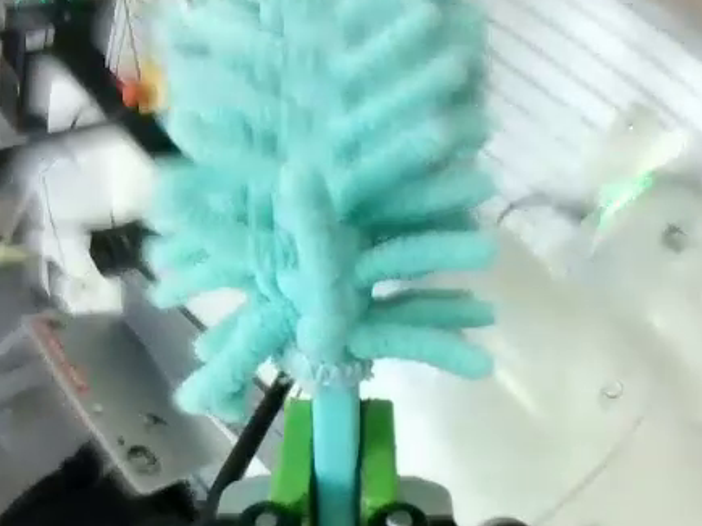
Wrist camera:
What's the distance from my viewpoint to point column 412, row 142 (centimeters)? Round it. Answer: 10
Need to know how much deeper point column 573, row 34 is than point column 171, row 249. (in centimeters) Round it. Answer: 32
What distance is point column 341, row 489 from the camera at (centimeters)? Round it. Answer: 12
